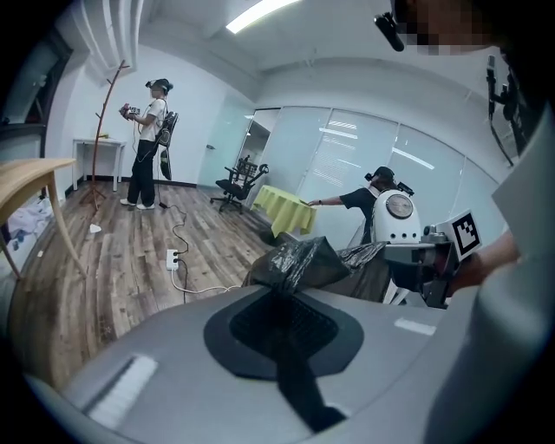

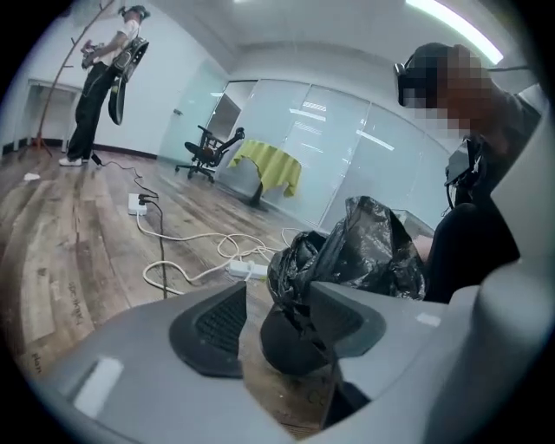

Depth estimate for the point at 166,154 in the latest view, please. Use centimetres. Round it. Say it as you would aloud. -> Two hundred six centimetres
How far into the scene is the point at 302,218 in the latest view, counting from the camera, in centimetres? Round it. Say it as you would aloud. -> Two hundred twelve centimetres
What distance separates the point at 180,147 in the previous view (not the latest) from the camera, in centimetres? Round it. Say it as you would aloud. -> Two hundred sixteen centimetres
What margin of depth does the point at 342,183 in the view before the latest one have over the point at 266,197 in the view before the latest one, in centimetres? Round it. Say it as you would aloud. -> Thirty-one centimetres
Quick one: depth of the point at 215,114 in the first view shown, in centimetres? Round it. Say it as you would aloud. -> Two hundred twenty-nine centimetres
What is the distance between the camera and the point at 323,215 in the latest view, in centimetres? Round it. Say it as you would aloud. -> Two hundred two centimetres
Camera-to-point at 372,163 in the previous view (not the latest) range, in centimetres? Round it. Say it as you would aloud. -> One hundred fifty-eight centimetres
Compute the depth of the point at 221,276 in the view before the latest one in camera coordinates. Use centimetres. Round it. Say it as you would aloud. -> One hundred four centimetres
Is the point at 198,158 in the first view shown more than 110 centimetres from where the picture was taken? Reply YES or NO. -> YES
